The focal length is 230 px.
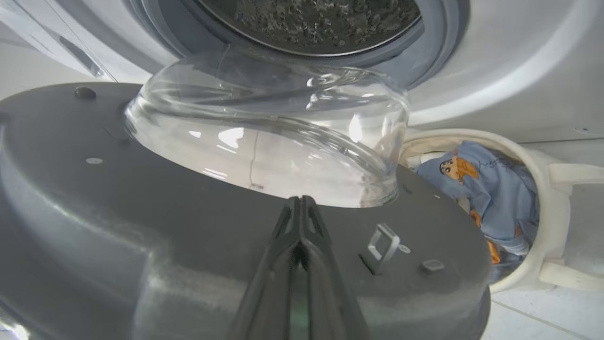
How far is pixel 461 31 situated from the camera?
0.162 m
